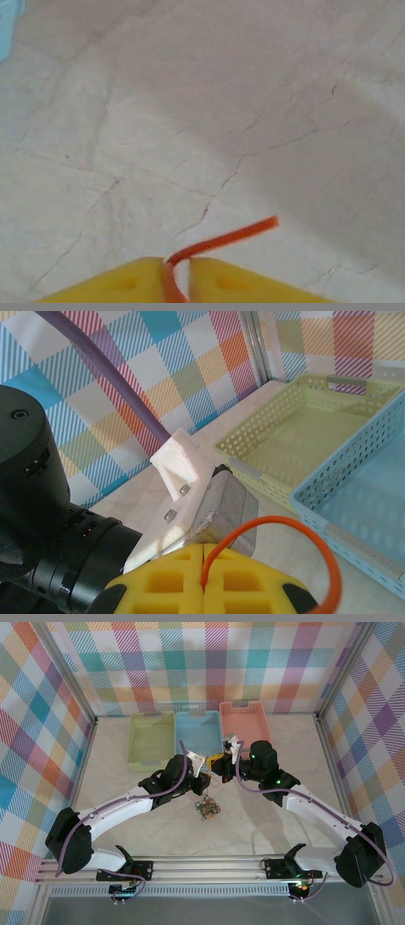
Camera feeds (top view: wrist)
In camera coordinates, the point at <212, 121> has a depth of 12.4 in.
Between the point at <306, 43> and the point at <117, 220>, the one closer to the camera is the point at <117, 220>.
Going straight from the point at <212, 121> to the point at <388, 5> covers 8.2 in.
